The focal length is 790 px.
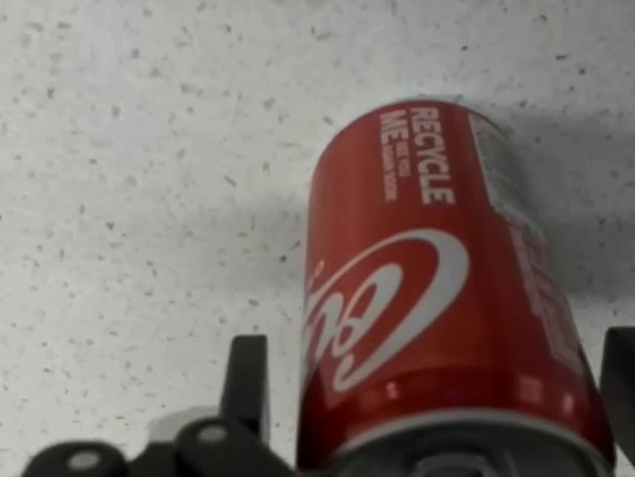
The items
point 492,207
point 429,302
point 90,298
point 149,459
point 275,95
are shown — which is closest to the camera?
point 149,459

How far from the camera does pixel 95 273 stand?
0.23 metres

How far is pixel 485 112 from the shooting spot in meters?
0.20

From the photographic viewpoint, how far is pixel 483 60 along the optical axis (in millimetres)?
188

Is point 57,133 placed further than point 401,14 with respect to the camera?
Yes

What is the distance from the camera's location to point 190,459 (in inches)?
4.41

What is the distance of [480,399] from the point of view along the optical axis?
0.413 feet

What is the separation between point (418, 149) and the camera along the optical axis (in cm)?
17.6

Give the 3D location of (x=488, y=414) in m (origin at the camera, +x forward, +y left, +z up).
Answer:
(0.125, -0.027, -0.028)

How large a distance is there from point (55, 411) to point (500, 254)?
0.18 metres

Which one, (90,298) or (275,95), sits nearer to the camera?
(275,95)

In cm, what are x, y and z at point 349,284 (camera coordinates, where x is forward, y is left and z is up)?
(15.4, -0.6, -0.9)

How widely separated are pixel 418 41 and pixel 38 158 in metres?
0.10

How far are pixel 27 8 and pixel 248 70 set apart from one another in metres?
0.05

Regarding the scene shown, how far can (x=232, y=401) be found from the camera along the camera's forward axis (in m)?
0.13

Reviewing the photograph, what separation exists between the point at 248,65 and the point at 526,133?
0.07m

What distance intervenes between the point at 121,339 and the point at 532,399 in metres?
0.15

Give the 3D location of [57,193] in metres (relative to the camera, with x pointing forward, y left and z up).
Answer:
(0.215, 0.072, 0.012)

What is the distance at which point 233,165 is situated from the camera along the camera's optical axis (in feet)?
0.68

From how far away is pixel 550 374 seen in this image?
0.434 feet

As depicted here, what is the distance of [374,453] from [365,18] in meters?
0.10

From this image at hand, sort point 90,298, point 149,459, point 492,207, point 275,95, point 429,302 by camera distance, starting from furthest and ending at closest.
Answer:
point 90,298 > point 275,95 > point 492,207 > point 429,302 > point 149,459

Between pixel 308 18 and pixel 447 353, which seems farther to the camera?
pixel 308 18
